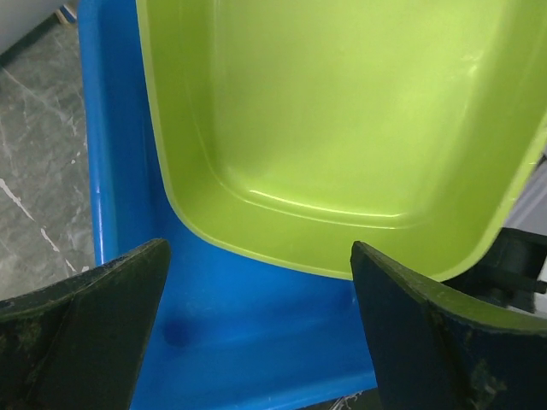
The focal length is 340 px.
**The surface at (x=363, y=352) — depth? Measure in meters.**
0.345 m.

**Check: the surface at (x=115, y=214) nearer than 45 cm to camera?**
Yes.

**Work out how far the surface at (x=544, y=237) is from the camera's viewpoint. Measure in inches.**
13.6 in.

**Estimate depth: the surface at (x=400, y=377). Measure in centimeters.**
9.5 cm.

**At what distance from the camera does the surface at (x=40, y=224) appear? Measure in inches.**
14.1 in.

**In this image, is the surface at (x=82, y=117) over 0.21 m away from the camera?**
Yes.

